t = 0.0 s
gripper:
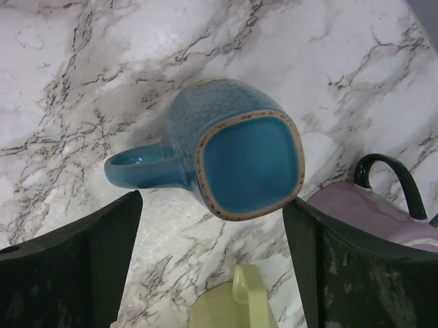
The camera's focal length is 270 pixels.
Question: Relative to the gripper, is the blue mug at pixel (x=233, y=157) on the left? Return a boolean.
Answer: false

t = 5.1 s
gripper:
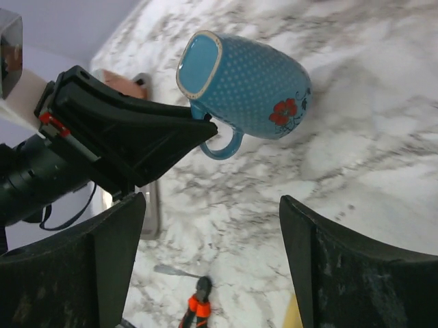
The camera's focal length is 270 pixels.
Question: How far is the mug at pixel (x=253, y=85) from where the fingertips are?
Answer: 0.102 meters

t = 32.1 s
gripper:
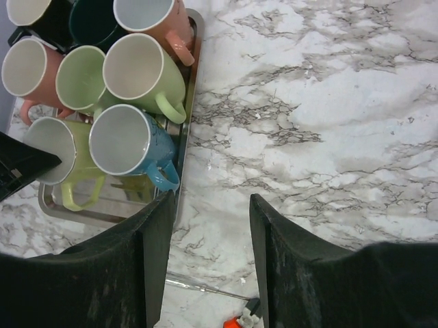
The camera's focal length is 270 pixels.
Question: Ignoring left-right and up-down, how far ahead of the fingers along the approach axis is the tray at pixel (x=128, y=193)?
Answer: 0.154 meters

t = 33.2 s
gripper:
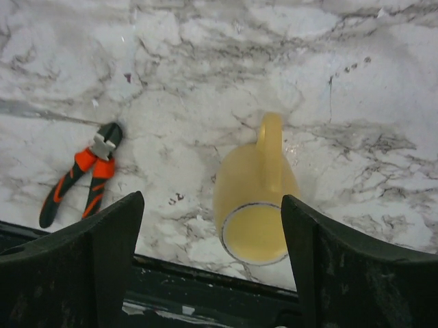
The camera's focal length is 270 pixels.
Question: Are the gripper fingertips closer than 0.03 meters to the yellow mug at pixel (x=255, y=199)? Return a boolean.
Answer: false

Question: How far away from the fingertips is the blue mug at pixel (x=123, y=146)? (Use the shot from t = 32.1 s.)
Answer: 0.250 meters

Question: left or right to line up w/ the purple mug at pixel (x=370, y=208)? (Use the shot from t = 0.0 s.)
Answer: right

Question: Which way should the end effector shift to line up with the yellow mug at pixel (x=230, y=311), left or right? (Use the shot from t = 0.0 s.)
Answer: right

